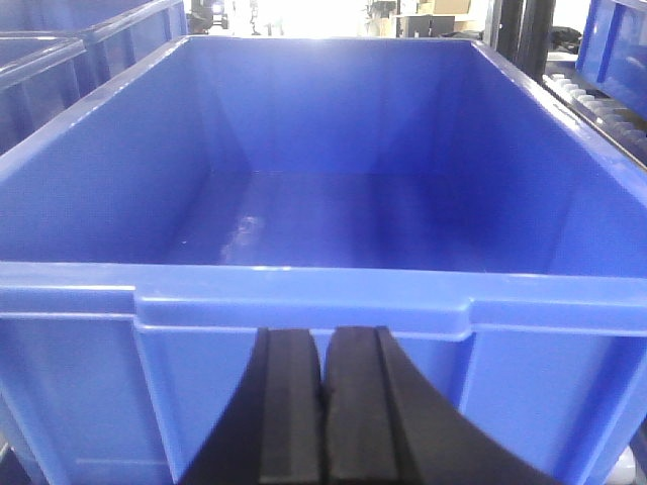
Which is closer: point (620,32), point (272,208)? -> Between point (620,32) and point (272,208), the one more in the foreground is point (272,208).
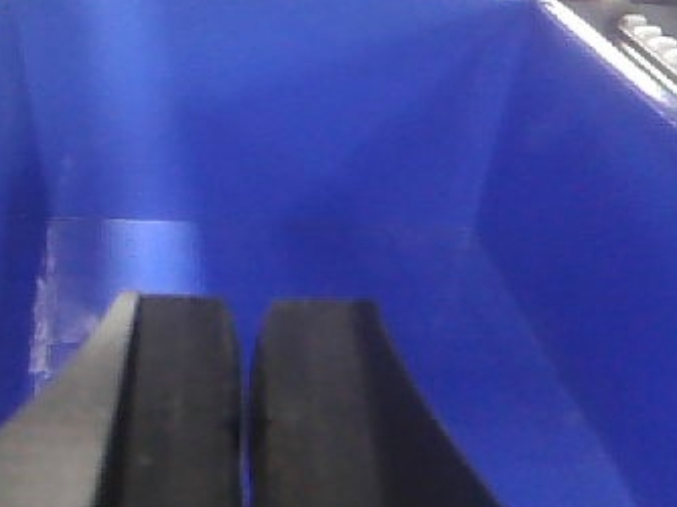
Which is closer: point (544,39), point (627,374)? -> Between point (544,39) and point (627,374), the one more in the foreground is point (627,374).
